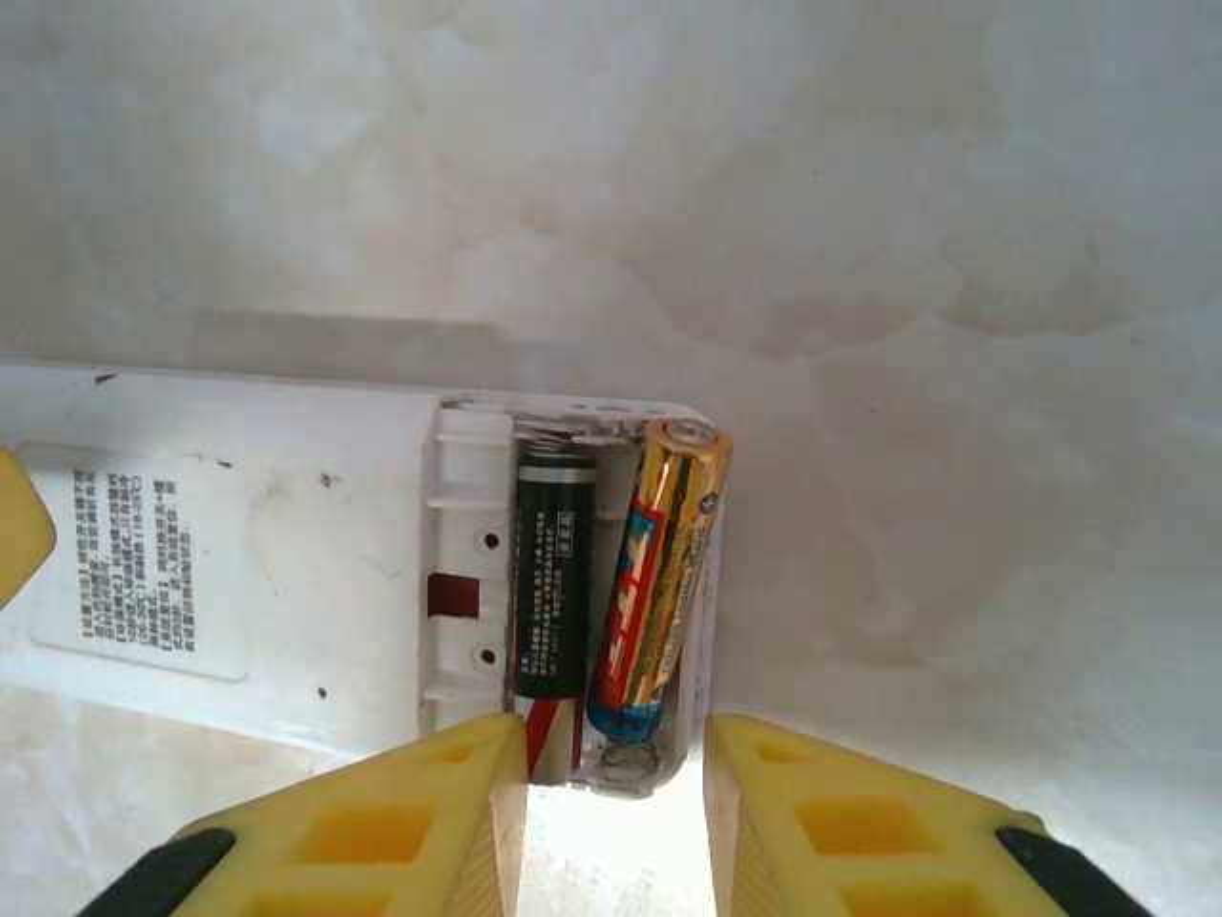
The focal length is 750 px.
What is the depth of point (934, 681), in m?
0.098
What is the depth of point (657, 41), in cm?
9.7
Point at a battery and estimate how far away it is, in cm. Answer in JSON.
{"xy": [684, 459], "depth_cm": 8.4}
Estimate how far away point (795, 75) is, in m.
0.093
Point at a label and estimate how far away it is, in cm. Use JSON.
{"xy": [146, 568], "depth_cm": 10.8}
